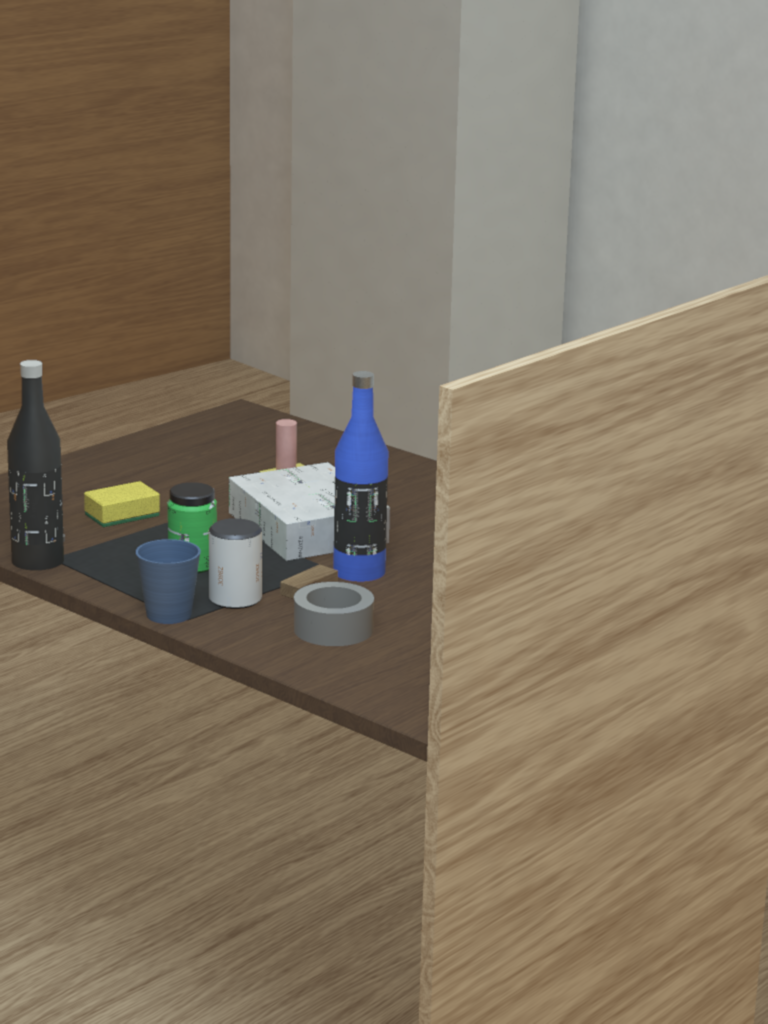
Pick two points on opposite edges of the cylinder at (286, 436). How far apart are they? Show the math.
Real size ≈ 7.8 cm
Edge pixels: (286, 419), (286, 468)
Apparent size = 468 - 419 = 49 px
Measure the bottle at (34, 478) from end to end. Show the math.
Real size ≈ 30.7 cm
Edge pixels: (31, 360), (38, 569)
Apparent size = √((38 - 31)² + (569 - 360)²) = 209 px
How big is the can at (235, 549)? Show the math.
Real size ≈ 12.6 cm
Edge pixels: (235, 518), (235, 608)
Apparent size = 608 - 518 = 90 px
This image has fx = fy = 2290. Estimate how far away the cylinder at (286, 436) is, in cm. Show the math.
Distance = focal length · real size / apparent size = 2290 · 7.8 / 49 = 364.5 cm
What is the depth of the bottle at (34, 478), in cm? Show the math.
Distance = focal length · real size / apparent size = 2290 · 30.7 / 209 = 336.4 cm
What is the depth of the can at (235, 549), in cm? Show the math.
Distance = focal length · real size / apparent size = 2290 · 12.6 / 90 = 320.6 cm
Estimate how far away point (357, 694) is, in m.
2.96
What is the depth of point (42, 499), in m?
3.27
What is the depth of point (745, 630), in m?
3.31
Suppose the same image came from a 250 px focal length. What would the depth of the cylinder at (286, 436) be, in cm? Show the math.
Distance = focal length · real size / apparent size = 250 · 7.8 / 49 = 39.8 cm
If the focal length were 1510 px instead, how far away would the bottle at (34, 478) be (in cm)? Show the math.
Distance = focal length · real size / apparent size = 1510 · 30.7 / 209 = 221.8 cm
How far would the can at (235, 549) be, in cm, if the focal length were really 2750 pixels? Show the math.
Distance = focal length · real size / apparent size = 2750 · 12.6 / 90 = 385.0 cm
